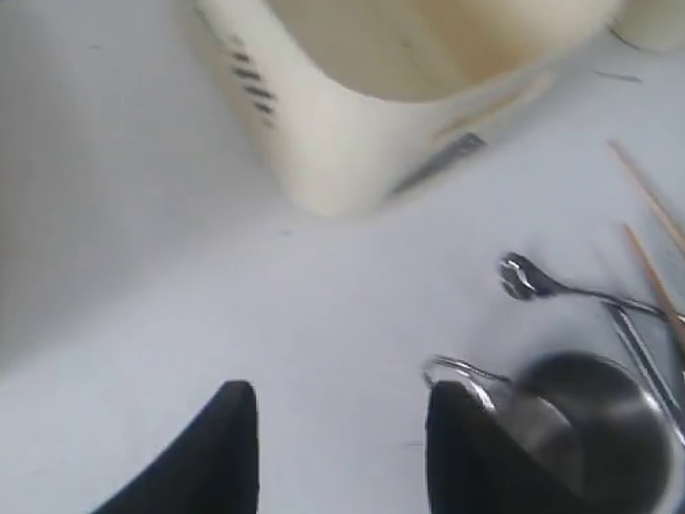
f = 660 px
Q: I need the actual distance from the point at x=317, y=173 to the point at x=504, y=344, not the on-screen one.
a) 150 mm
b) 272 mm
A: a
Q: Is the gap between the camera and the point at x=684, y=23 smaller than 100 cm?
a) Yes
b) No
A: a
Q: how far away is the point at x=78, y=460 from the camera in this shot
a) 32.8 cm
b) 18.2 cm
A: a
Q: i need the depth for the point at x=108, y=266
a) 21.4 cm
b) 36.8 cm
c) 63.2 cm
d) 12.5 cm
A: b
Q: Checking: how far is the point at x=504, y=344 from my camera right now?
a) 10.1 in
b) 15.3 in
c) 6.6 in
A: b
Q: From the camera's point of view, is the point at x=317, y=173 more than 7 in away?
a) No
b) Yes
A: b
